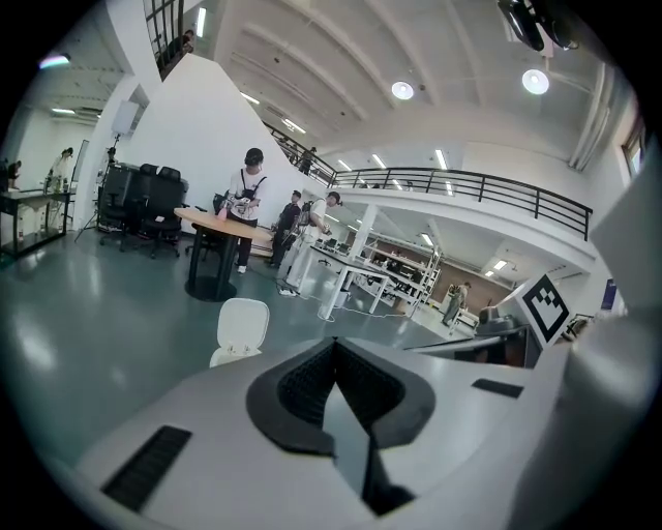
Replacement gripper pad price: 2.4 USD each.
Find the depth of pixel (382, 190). 376 centimetres
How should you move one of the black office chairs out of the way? Push it gently and slowly
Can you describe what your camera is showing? A fisheye view past a gripper shows a large, bright workshop with several people standing around tables, black office chairs, a glossy floor and a railed upper level.
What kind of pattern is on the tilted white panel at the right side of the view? A black-and-white square marker pattern
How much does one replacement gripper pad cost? One replacement gripper pad costs 2.4 USD.
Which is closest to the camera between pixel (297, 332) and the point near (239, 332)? the point near (239, 332)
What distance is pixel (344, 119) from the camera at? 491 centimetres
